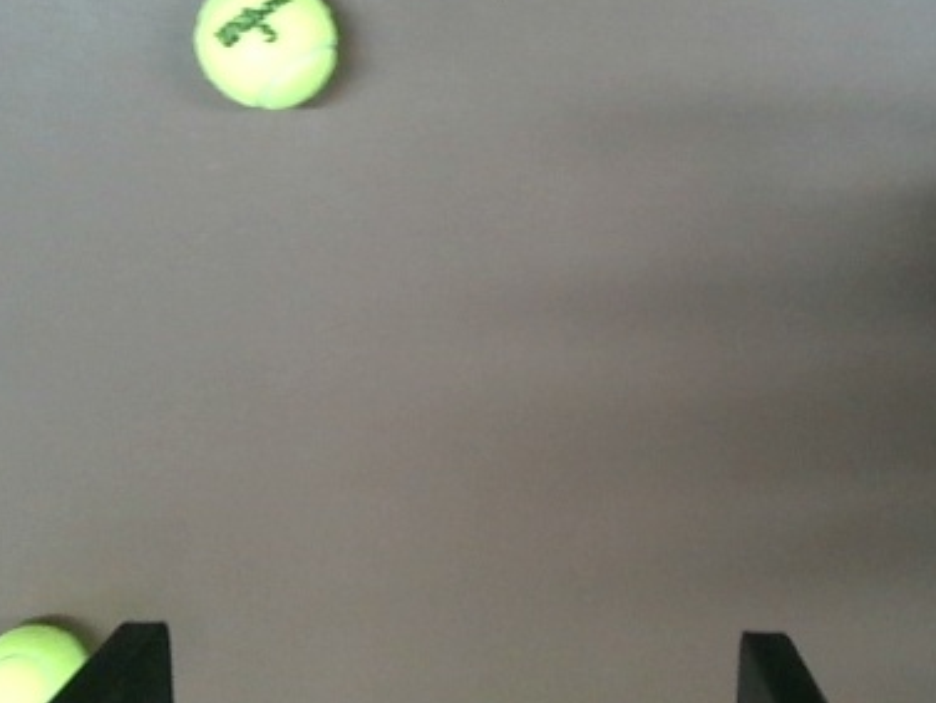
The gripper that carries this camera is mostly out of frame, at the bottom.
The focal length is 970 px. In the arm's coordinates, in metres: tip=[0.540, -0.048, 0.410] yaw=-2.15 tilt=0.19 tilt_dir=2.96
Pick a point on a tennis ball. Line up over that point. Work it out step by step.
Tennis ball: pixel (264, 26)
Spot straight below the gripper: (446, 247)
Error right in the picture ≈ -0.084 m
Error up in the picture ≈ 0.123 m
Picture right, in the arm's axes = (cos(yaw), sin(yaw)) = (cos(-2.15), sin(-2.15)) = (-0.547, -0.837)
Picture up, in the arm's axes = (-sin(yaw), cos(yaw)) = (0.837, -0.547)
Move = error right × picture right + error up × picture up = -0.084 × (-0.547, -0.837) + 0.123 × (0.837, -0.547) = (0.149, 0.003) m
New position = tip + move = (0.540, -0.048) + (0.149, 0.003) = (0.689, -0.045) m
Length of the move = √(0.149² + 0.003²) = 0.149 m
Lined up to begin with (within 0.02 m)? 0.149 ≥ 0.02, so no
